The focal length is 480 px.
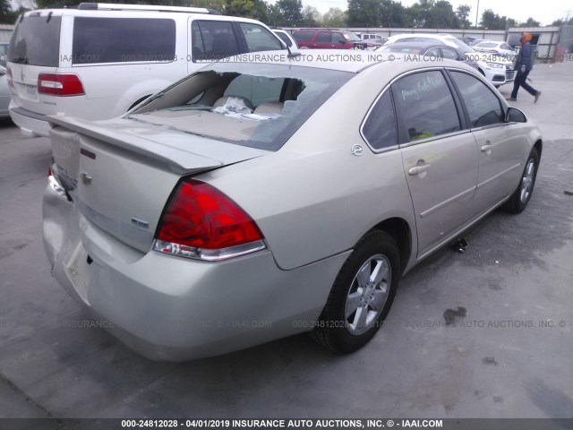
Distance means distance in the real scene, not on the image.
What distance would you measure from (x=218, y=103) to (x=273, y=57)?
0.50m

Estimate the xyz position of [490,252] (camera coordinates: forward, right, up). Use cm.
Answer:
(416, 176, -32)

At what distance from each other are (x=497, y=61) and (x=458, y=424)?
1504 cm

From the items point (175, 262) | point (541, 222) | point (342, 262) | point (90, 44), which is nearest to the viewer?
point (175, 262)

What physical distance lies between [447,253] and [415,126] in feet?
4.95

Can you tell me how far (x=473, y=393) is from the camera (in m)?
2.53

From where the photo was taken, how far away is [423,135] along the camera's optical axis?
3061mm

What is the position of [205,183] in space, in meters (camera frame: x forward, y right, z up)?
(2.01, -0.34, 0.13)

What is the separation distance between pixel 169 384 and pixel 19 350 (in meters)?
0.97

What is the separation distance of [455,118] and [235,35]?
480 centimetres

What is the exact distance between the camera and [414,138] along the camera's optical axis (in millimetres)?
2971

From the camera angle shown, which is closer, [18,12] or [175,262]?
[175,262]

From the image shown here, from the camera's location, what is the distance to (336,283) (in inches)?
96.7

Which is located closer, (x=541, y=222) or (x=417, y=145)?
(x=417, y=145)

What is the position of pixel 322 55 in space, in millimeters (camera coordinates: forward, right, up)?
(3275, 246, 1085)

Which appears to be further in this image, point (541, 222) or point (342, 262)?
point (541, 222)

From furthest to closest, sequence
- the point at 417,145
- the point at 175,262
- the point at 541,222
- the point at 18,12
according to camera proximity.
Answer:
1. the point at 18,12
2. the point at 541,222
3. the point at 417,145
4. the point at 175,262

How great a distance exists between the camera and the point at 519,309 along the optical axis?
10.9 feet

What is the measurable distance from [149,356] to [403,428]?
1.25m

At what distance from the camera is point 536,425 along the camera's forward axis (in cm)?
234

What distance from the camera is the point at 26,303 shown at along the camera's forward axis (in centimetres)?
329

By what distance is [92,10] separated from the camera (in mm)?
5855

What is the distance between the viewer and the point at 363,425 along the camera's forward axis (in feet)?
7.67
